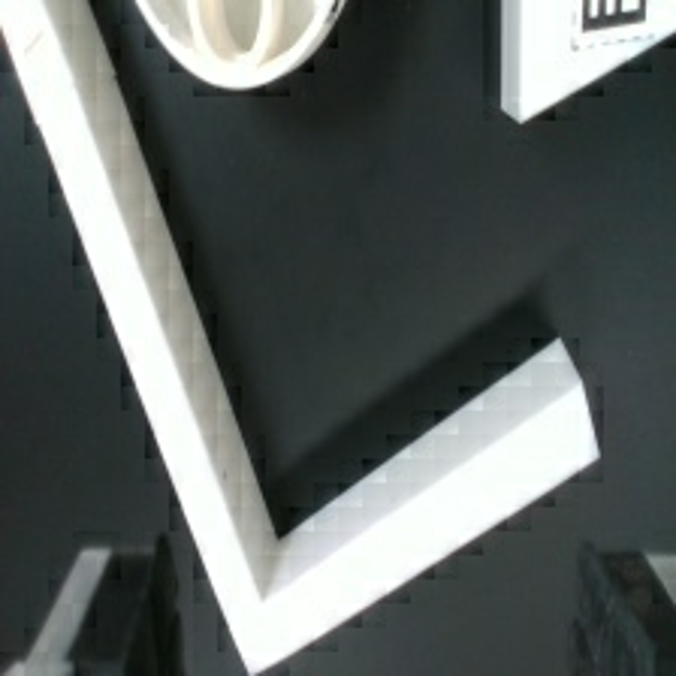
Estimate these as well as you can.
What is the Euclidean distance between the surface at (x=43, y=544) and the surface at (x=104, y=104)?

~6.2 inches.

Locate the border wall with one point.

(x=182, y=393)

